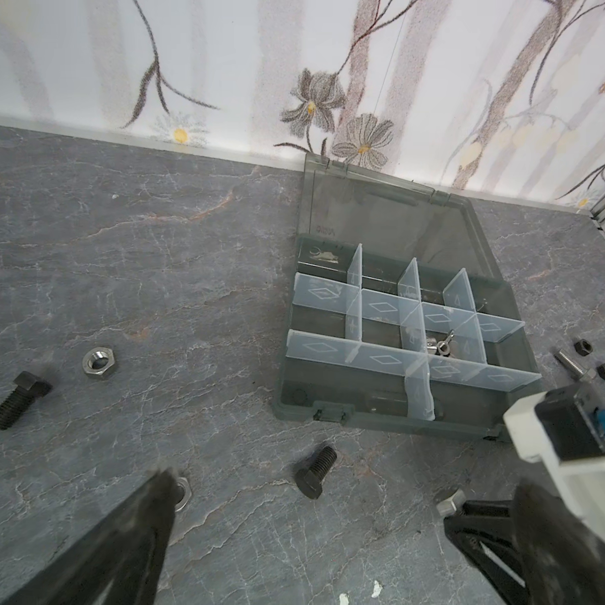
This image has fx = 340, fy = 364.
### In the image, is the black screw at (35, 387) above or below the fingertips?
In the image, the black screw at (35, 387) is above the fingertips.

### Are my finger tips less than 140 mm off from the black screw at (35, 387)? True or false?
false

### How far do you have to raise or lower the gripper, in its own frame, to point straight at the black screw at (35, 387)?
Go 0.093 m down.

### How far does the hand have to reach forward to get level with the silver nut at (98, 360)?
That'd be 0.197 m.

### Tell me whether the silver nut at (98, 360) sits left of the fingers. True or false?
true

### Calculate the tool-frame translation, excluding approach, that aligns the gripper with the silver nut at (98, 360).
Move 0.224 m left and 0.100 m down.

